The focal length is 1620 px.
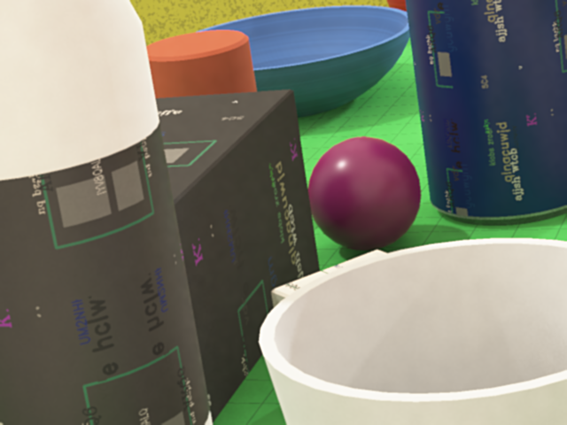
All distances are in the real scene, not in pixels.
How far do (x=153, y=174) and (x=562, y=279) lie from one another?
9.5 centimetres

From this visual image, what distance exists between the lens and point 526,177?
0.606 m

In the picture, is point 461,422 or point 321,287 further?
point 321,287

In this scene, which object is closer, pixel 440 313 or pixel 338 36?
pixel 440 313

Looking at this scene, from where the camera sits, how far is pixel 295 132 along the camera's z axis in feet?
1.879

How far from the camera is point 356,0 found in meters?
4.123

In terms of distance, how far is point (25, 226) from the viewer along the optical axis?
0.356 m

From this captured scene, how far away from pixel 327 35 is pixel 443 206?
0.890 feet

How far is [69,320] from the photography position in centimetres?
36.4

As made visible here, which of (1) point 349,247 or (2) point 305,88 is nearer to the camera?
(1) point 349,247

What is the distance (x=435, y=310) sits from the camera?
37.1cm

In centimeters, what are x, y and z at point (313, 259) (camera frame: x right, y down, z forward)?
(1.1, 1.7, 58.6)

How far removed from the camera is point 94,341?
0.367 m

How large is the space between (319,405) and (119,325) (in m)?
0.075

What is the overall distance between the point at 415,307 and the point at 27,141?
0.313 ft

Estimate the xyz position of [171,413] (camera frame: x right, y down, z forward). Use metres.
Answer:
(-0.026, 0.048, 0.383)

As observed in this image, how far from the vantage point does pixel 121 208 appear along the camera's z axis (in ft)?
1.194
